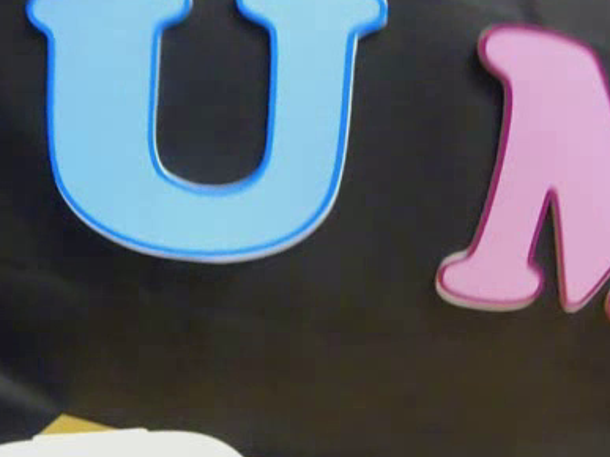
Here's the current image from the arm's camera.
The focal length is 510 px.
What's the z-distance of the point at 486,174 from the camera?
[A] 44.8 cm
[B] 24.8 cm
A
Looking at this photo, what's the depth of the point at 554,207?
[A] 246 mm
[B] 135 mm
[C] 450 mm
C
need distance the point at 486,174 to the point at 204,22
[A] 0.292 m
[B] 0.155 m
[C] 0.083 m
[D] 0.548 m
A
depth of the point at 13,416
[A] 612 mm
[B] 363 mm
A
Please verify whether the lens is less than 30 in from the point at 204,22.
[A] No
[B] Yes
B
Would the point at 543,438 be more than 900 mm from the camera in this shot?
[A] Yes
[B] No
B
